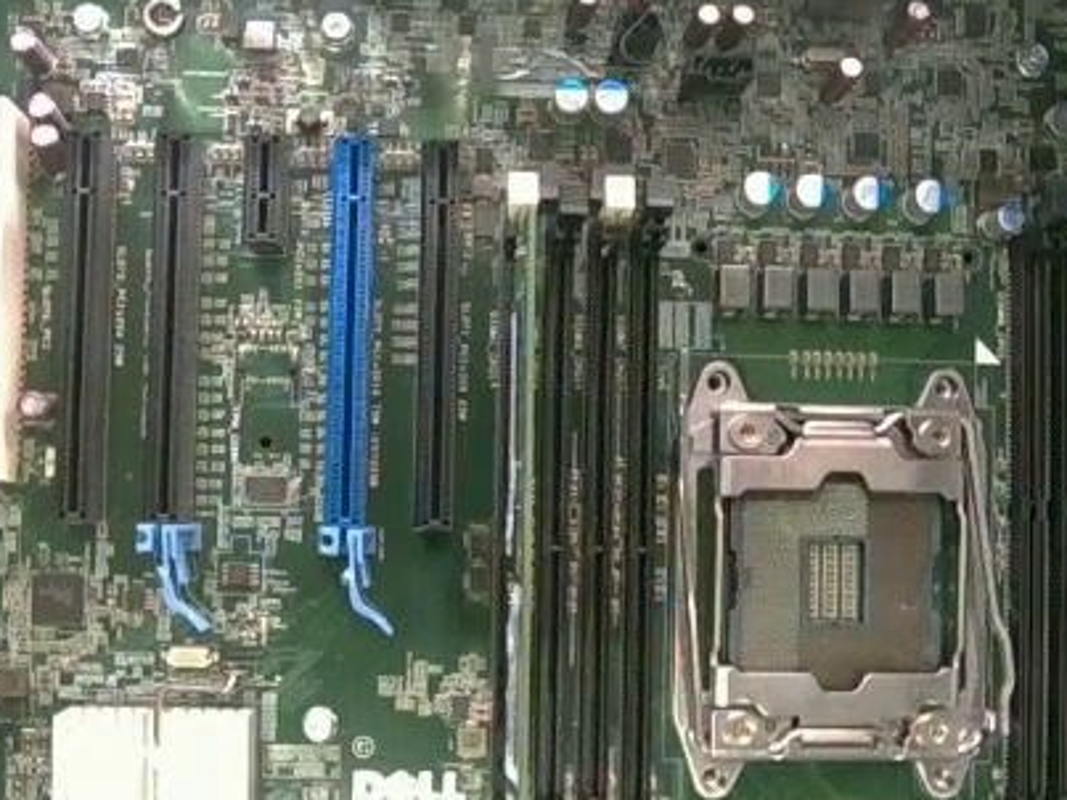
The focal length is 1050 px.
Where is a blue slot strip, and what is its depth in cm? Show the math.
Pixel: (345, 536)
Opposite edges: (338, 139), (357, 612)
Size in the image = √((357 − 338)² + (612 − 139)²) = 473 px
True size ≈ 10.8 cm
Distance from the camera = focal length × true size ÷ size in the image = 1050 × 10.8 ÷ 473 = 24.0 cm
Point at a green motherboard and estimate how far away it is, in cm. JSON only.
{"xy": [398, 727], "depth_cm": 24.6}
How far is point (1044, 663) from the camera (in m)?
0.250
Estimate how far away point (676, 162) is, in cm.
25.2
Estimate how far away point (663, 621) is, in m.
0.248
